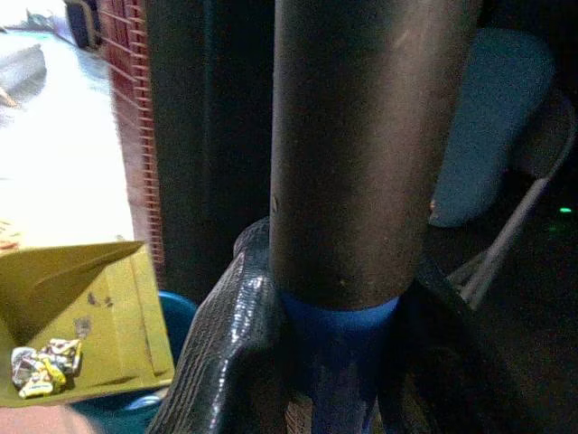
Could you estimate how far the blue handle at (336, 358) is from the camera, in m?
0.062 m
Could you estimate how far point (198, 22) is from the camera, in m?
0.664 m
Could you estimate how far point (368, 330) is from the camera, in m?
0.062 m
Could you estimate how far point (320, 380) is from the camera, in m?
0.066 m
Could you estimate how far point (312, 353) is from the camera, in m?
0.063 m
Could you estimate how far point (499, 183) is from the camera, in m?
0.817 m
